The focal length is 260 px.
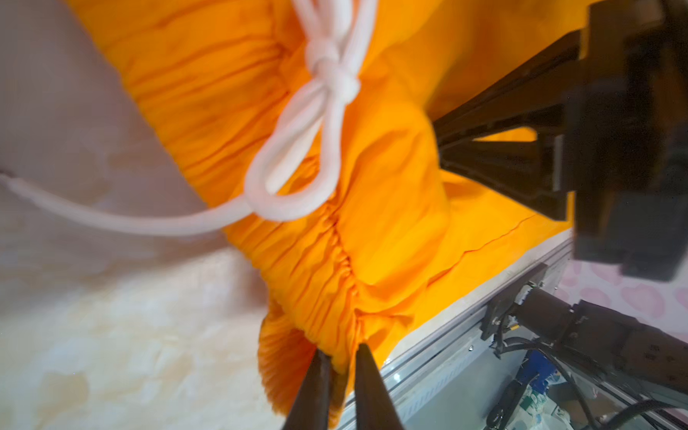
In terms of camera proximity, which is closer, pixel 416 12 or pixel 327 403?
pixel 327 403

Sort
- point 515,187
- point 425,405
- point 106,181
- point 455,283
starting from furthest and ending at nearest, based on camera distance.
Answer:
1. point 425,405
2. point 455,283
3. point 515,187
4. point 106,181

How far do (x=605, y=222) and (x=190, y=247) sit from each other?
5.86 inches

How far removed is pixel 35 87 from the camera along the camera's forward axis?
0.221ft

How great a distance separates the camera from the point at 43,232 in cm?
8.0

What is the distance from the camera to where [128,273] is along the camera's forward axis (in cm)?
9.7

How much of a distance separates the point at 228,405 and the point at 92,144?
143mm

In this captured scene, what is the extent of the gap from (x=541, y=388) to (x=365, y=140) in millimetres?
998

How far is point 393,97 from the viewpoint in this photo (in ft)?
0.284

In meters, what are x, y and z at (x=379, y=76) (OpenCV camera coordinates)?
(0.012, -0.042, 0.085)

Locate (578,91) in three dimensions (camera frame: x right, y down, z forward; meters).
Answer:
(0.074, -0.036, 0.081)

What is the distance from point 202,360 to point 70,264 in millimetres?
71

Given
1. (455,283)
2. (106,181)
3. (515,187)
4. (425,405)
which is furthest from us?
(425,405)

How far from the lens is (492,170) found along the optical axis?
0.116m

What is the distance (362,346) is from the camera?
8.9 cm

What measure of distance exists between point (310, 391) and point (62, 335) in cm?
9.4

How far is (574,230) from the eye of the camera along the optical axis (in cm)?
8.9

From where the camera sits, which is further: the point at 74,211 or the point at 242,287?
the point at 242,287

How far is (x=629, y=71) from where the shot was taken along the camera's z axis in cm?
7.8

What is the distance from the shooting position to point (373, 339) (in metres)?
0.122

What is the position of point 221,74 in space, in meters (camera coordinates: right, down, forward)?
(-0.029, -0.032, 0.062)

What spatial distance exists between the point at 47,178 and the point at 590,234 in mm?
170
